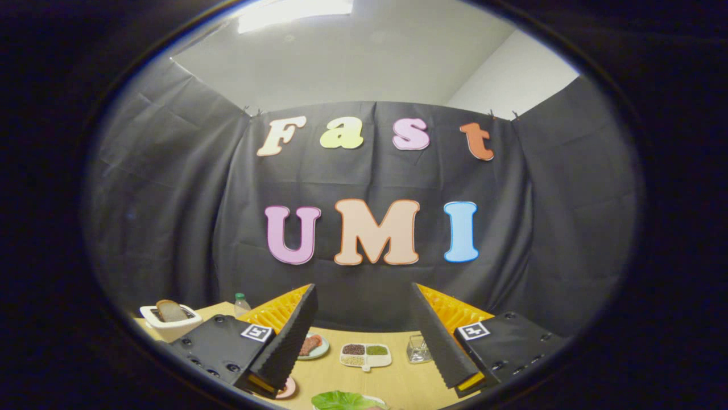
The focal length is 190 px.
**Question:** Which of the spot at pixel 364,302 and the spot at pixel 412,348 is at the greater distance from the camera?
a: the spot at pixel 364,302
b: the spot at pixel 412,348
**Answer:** a

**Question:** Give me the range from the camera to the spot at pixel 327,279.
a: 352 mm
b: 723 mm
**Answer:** b

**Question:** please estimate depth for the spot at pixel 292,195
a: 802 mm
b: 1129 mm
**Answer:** a

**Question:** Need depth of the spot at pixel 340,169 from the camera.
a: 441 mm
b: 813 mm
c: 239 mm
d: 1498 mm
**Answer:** b

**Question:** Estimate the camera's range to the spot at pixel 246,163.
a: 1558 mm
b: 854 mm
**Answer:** b

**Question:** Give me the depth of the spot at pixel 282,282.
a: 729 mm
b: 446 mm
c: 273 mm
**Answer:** a

